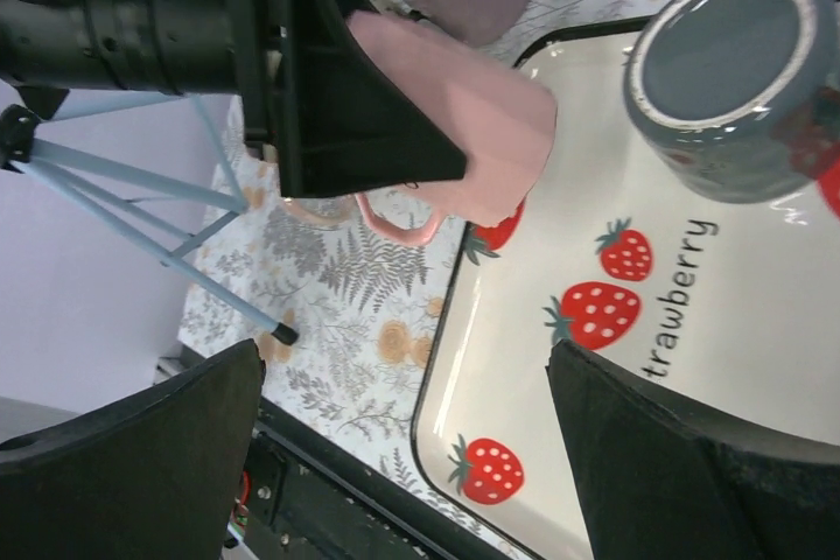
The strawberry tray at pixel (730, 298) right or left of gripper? Right
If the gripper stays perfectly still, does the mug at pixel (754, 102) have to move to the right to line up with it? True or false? False
